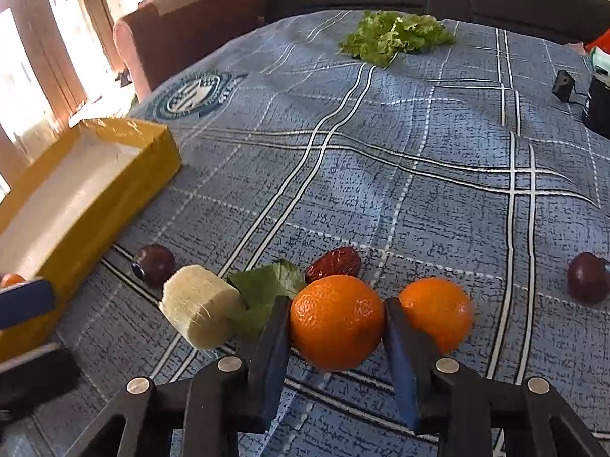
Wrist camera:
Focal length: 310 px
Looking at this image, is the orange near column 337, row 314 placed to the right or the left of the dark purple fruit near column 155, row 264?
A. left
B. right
B
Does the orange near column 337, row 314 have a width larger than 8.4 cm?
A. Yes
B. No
B
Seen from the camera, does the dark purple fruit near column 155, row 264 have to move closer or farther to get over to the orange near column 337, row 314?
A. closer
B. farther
A
